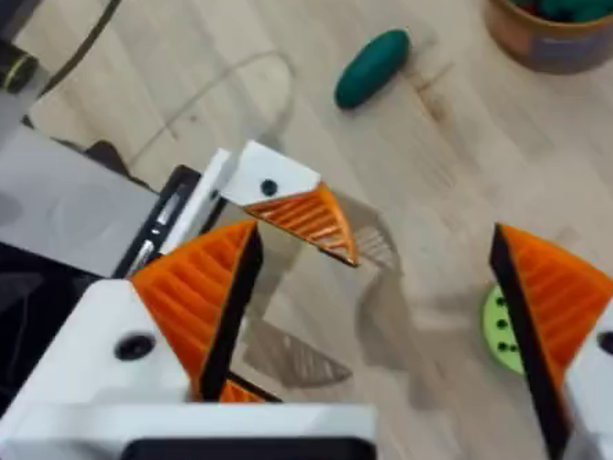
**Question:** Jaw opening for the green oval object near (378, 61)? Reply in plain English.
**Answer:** A grasp on the green oval object near (378, 61) requires a jaw opening of about 3.8 centimeters.

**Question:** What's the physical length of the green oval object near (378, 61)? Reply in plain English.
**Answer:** The actual length of the green oval object near (378, 61) is close to 9.2 centimeters.

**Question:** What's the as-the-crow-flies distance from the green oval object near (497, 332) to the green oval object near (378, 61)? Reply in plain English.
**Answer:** The distance from the green oval object near (497, 332) to the green oval object near (378, 61) is 26.4 centimeters.

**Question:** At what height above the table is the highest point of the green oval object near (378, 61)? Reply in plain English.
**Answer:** The top of the green oval object near (378, 61) is 3.3 centimeters above the table.

